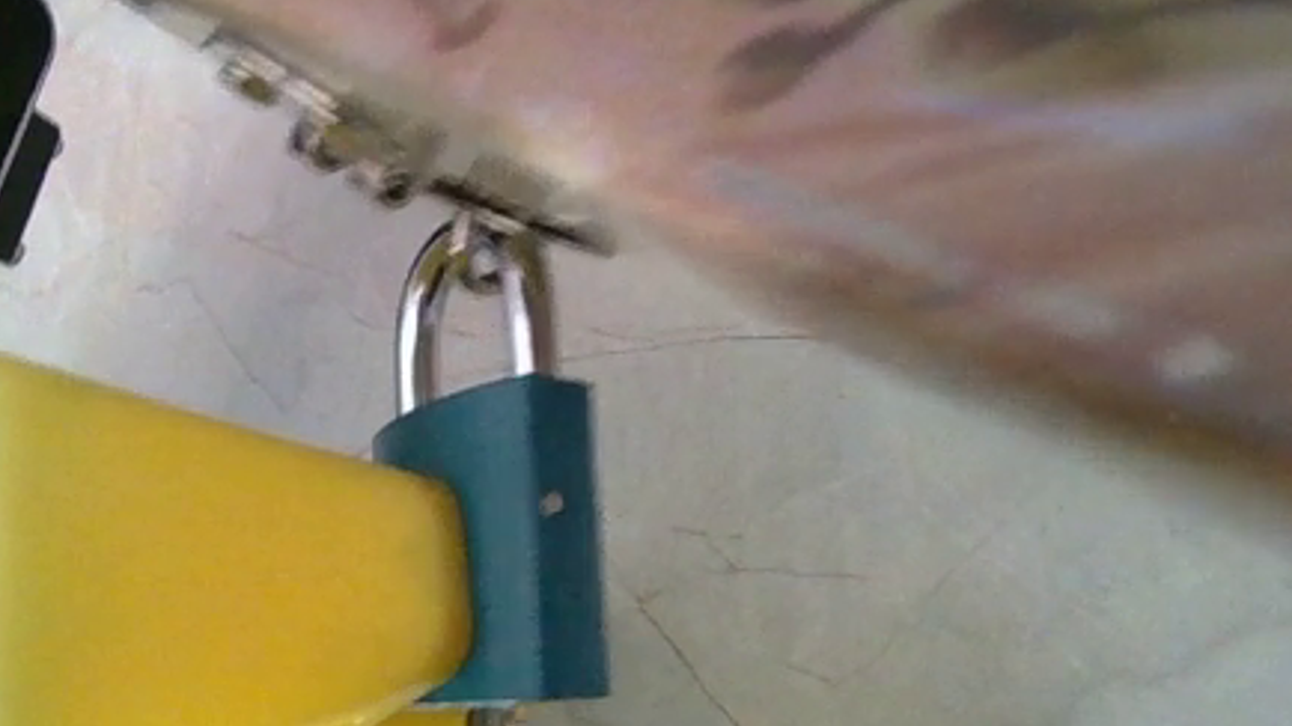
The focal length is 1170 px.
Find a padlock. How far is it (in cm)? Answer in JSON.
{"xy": [507, 444], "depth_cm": 9.0}
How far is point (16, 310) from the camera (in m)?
0.345
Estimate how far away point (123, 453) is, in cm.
8.1
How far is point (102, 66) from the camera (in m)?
0.341
